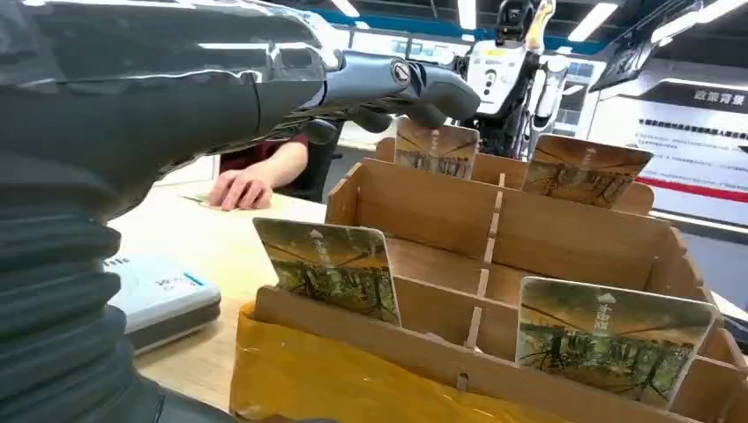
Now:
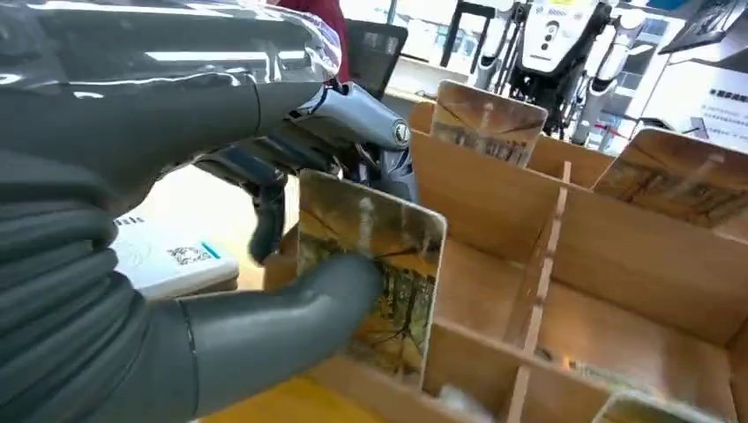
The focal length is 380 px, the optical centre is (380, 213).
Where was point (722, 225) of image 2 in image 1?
[614, 203]
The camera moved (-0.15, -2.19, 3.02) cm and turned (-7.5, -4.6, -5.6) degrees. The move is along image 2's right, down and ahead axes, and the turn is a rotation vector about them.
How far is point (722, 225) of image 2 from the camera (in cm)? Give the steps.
Match in image 1: (614, 203)
Lens distortion: small
Without the rotation = (614, 203) rotated by (7.5, 4.6, 5.6) degrees = (663, 177)
Shift in x = 663 − 722 = -59 px
Pixels from centre = 663 − 380 = 283 px
Depth = (focal length × move right − pixels from centre × move ahead) / shift = (380 × (-0.15) − 283 × 3.02) / (-59) = (-57 − 854.66) / (-59) = -911.66 / (-59) = 15.5 cm
